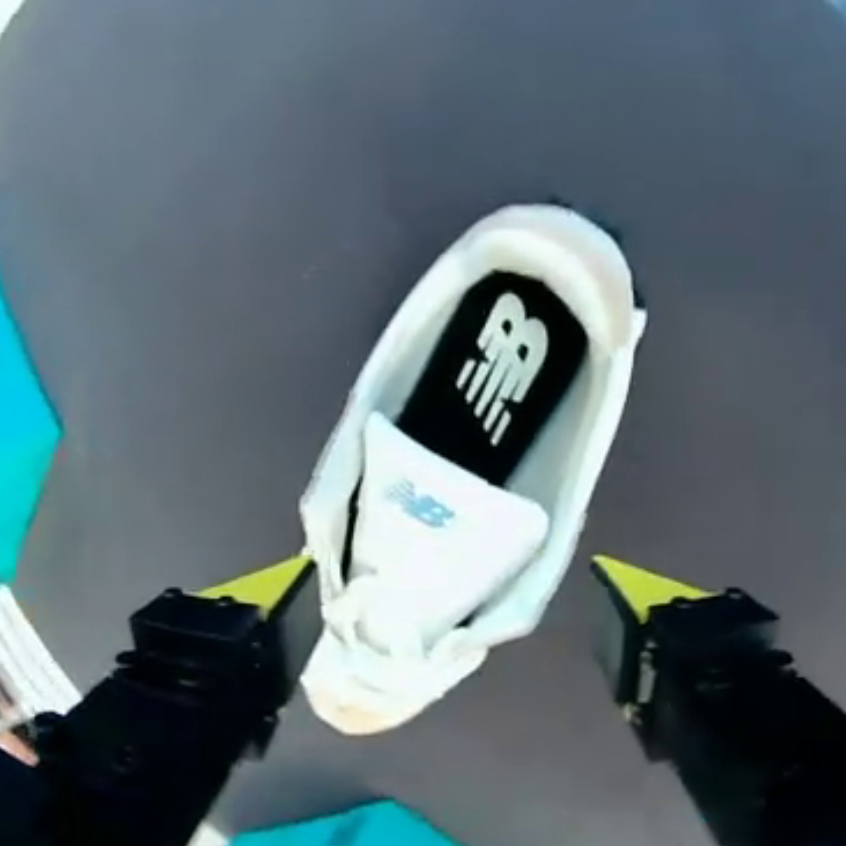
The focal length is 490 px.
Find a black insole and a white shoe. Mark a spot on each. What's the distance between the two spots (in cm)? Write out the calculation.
Black insole: at (502, 366), depth ≈ 20.5 cm
White shoe: at (468, 447), depth ≈ 21.0 cm
Difference in the image plane ≈ 3.8 cm
Depth difference = 21.0 - 20.5 = 0.5 cm
Total distance = sqrt(difference in the image plane^2 + depth difference^2) = sqrt(3.8^2 + 0.5^2) = 3.8 cm
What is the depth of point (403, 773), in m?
0.278
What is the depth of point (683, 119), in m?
0.218
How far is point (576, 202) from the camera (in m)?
0.233
